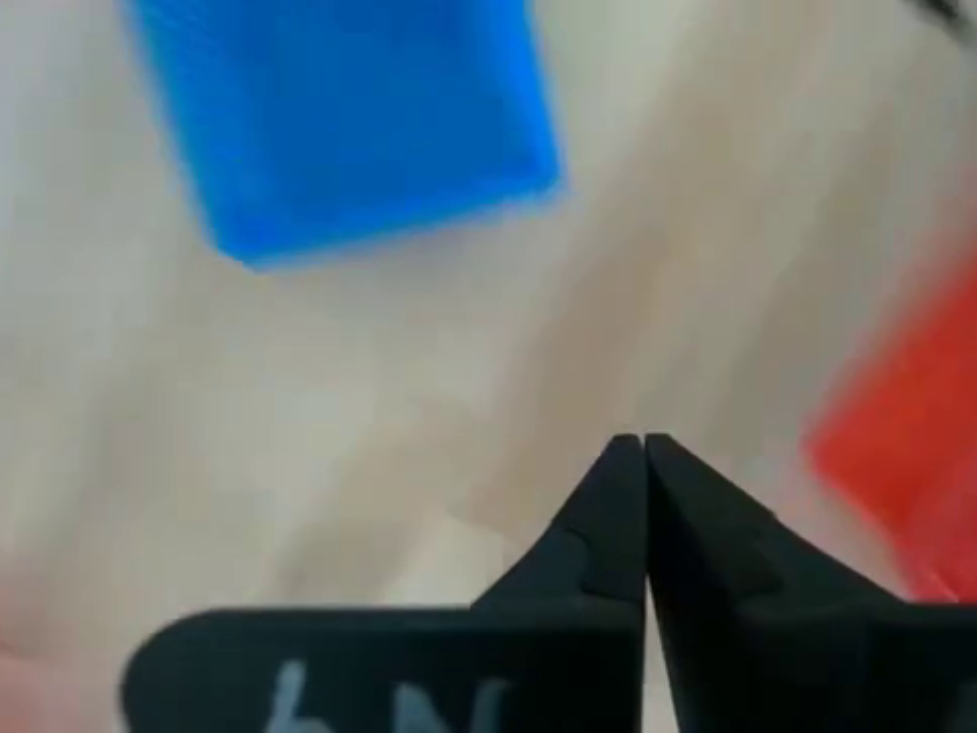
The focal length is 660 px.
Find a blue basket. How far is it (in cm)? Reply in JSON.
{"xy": [357, 104], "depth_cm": 25.0}
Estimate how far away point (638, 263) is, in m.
0.28
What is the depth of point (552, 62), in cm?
26.4
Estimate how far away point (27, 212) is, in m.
0.23
